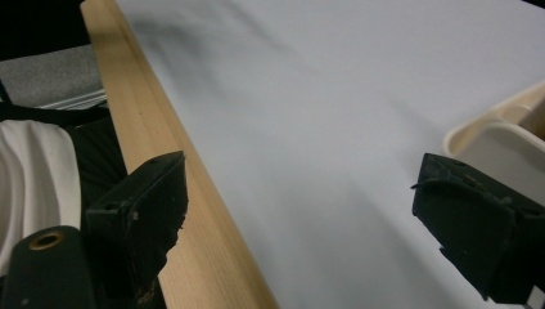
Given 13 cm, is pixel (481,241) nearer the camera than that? Yes.
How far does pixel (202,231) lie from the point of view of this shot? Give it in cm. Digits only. 20
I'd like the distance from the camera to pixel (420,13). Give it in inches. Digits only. 15
